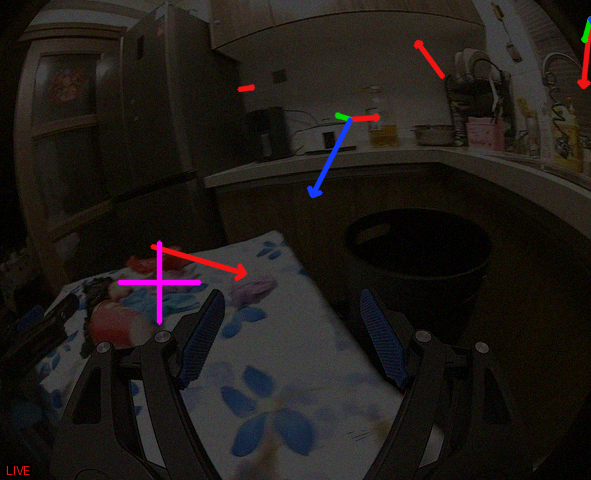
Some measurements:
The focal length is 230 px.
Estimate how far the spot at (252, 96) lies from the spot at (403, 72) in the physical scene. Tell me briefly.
Estimated: 38.7 inches.
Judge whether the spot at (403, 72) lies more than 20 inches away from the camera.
yes
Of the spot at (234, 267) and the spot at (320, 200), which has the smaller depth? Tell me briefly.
The spot at (234, 267) is closer to the camera.
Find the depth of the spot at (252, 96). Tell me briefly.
Roughly 49.9 inches from the viewpoint.
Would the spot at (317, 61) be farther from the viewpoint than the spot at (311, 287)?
yes
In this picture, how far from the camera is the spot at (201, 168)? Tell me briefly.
Roughly 36.8 inches.
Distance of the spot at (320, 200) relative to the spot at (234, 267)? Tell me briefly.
About 20.3 inches.
